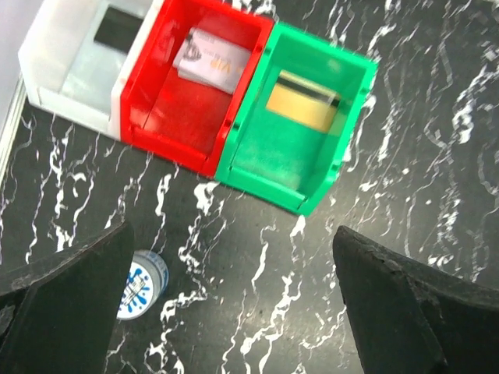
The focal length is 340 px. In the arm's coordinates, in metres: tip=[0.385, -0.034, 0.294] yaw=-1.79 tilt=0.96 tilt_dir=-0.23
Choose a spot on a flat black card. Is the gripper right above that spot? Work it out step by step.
Flat black card: at (116, 30)
Going straight down, the gripper lands at: (230, 223)
Offset right in the picture ≈ -0.152 m
Offset up in the picture ≈ 0.253 m
Picture right, in the arm's axes = (cos(yaw), sin(yaw)) = (cos(-1.79), sin(-1.79)) = (-0.217, -0.976)
Picture up, in the arm's axes = (-sin(yaw), cos(yaw)) = (0.976, -0.217)
Move = offset right × picture right + offset up × picture up = -0.152 × (-0.217, -0.976) + 0.253 × (0.976, -0.217) = (0.280, 0.093) m
New position = tip + move = (0.385, -0.034) + (0.280, 0.093) = (0.665, 0.059) m
Length of the move = √(0.280² + 0.093²) = 0.295 m
Lined up (within 0.02 m)? 0.295 ≥ 0.02, so no
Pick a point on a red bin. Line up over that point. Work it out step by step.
Red bin: at (177, 117)
Going straight down, the gripper lands at: (230, 223)
Offset right in the picture ≈ -0.068 m
Offset up in the picture ≈ 0.135 m
Picture right, in the arm's axes = (cos(yaw), sin(yaw)) = (cos(-1.79), sin(-1.79)) = (-0.217, -0.976)
Picture up, in the arm's axes = (-sin(yaw), cos(yaw)) = (0.976, -0.217)
Move = offset right × picture right + offset up × picture up = -0.068 × (-0.217, -0.976) + 0.135 × (0.976, -0.217) = (0.147, 0.037) m
New position = tip + move = (0.385, -0.034) + (0.147, 0.037) = (0.532, 0.003) m
Length of the move = √(0.147² + 0.037²) = 0.152 m
Lined up before the move (within 0.02 m)? 0.152 ≥ 0.02, so no
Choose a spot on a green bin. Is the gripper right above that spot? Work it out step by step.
Green bin: at (278, 167)
Going straight down, the gripper lands at: (230, 223)
Offset right in the picture ≈ 0.060 m
Offset up in the picture ≈ 0.070 m
Picture right, in the arm's axes = (cos(yaw), sin(yaw)) = (cos(-1.79), sin(-1.79)) = (-0.217, -0.976)
Picture up, in the arm's axes = (-sin(yaw), cos(yaw)) = (0.976, -0.217)
Move = offset right × picture right + offset up × picture up = 0.060 × (-0.217, -0.976) + 0.070 × (0.976, -0.217) = (0.055, -0.074) m
New position = tip + move = (0.385, -0.034) + (0.055, -0.074) = (0.440, -0.108) m
Length of the move = √(0.055² + (-0.074)²) = 0.092 m
Lined up (within 0.02 m)? 0.092 ≥ 0.02, so no
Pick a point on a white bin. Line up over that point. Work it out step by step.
White bin: at (79, 79)
Going straight down, the gripper lands at: (230, 223)
Offset right in the picture ≈ -0.196 m
Offset up in the picture ≈ 0.187 m
Picture right, in the arm's axes = (cos(yaw), sin(yaw)) = (cos(-1.79), sin(-1.79)) = (-0.217, -0.976)
Picture up, in the arm's axes = (-sin(yaw), cos(yaw)) = (0.976, -0.217)
Move = offset right × picture right + offset up × picture up = -0.196 × (-0.217, -0.976) + 0.187 × (0.976, -0.217) = (0.225, 0.151) m
New position = tip + move = (0.385, -0.034) + (0.225, 0.151) = (0.610, 0.117) m
Length of the move = √(0.225² + 0.151²) = 0.271 m
Lined up before the move (within 0.02 m)? 0.271 ≥ 0.02, so no
